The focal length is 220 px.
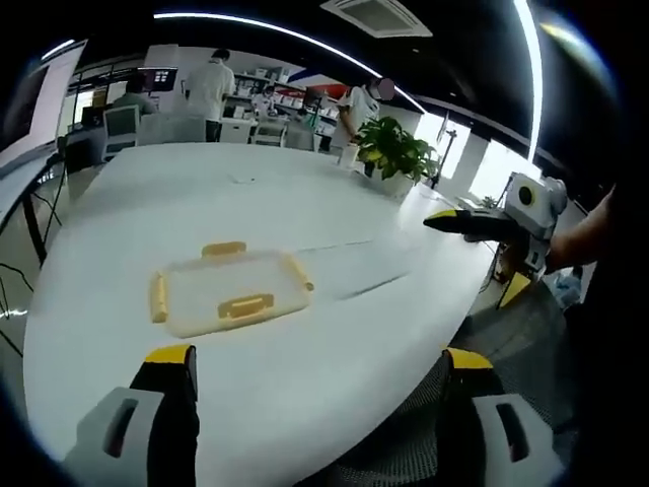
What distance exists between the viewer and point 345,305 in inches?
11.11

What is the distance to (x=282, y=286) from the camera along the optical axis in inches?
10.86

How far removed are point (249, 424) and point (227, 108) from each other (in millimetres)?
5957

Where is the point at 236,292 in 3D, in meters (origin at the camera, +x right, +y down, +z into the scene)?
(-0.102, 0.050, 0.244)

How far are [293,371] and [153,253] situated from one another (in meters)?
0.25

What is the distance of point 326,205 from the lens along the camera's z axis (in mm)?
553

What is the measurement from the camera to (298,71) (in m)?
4.40

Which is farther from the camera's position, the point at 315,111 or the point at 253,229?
the point at 315,111

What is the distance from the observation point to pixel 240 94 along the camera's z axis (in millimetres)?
4108

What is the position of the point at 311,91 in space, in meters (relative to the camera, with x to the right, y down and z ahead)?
(-0.184, -3.172, 3.421)

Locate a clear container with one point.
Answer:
[231,294]

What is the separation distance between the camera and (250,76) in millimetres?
3887

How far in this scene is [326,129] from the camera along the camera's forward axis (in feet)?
15.41

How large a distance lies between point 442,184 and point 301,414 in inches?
239.54

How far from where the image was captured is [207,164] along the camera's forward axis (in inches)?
23.42

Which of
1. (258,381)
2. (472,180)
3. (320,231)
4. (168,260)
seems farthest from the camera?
(472,180)

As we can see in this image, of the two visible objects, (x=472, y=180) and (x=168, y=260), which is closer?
(x=168, y=260)

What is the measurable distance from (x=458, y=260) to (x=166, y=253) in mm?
708
